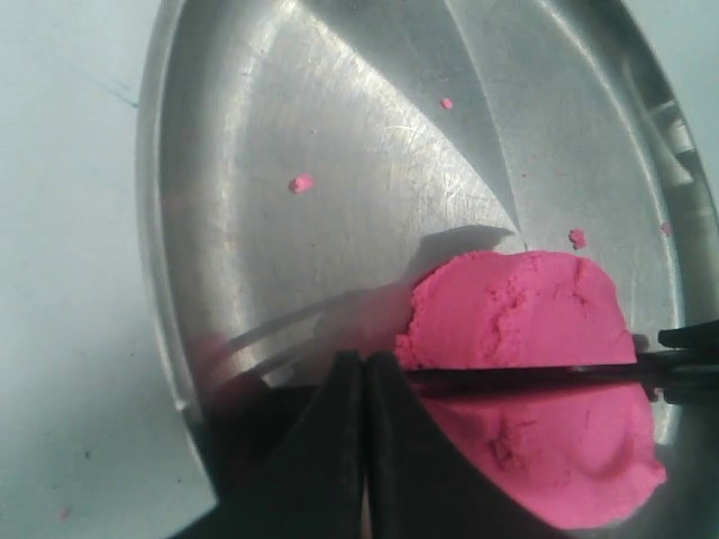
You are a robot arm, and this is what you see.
How far apart are the spot at (83, 310) and the spot at (544, 209) in real space, point to point (cm)? Roughly is fine.
Answer:
roughly 14 centimeters
Along the viewing direction, how far away is the spot at (640, 126) (cm)? Roughly is fine.
Answer:
roughly 24 centimeters
Point to a black knife.
Answer:
(528, 378)
Where in the image can you see the pink dough?
Answer:
(522, 316)
